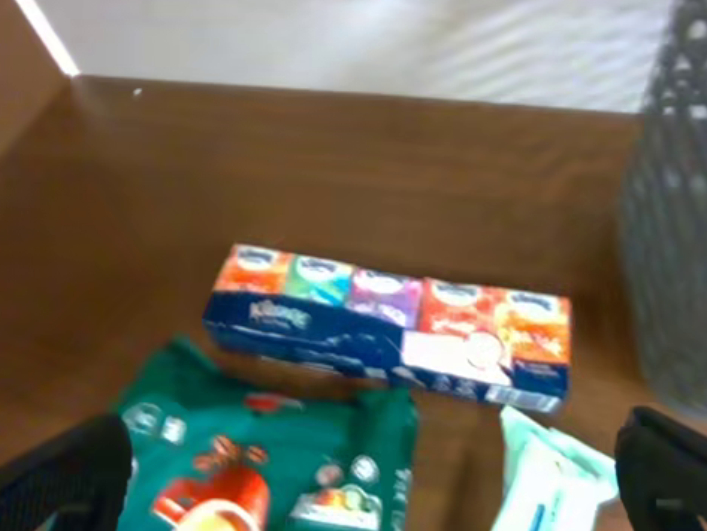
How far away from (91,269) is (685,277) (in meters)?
0.488

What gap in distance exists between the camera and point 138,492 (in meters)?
0.291

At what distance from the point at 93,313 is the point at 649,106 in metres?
0.480

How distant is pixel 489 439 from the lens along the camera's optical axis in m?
0.344

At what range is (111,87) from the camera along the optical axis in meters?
0.657

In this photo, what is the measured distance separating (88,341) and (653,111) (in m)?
0.477

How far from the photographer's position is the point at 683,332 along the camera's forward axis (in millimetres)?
277

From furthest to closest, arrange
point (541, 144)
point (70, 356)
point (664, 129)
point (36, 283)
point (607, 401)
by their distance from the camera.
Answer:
point (541, 144) > point (36, 283) > point (70, 356) > point (607, 401) > point (664, 129)

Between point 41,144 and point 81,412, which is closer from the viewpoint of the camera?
point 81,412

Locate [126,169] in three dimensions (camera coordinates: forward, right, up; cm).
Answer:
(55.8, -25.3, 10.7)

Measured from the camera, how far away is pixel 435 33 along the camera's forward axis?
51.3 centimetres

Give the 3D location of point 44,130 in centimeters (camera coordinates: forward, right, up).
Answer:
(61.6, -37.9, 16.5)

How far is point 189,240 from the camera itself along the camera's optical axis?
486mm

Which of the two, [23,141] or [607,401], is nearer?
[607,401]

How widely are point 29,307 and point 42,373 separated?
0.252 feet

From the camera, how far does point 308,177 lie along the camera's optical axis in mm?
520

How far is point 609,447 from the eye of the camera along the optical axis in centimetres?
33.0

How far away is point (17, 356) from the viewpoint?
1.406ft

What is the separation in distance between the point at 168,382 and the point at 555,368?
0.843 ft

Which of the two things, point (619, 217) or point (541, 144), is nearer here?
point (619, 217)

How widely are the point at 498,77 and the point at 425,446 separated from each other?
406mm

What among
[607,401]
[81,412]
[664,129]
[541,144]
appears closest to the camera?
[664,129]

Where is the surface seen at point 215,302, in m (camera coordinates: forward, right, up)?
(0.376, -0.104, -0.029)
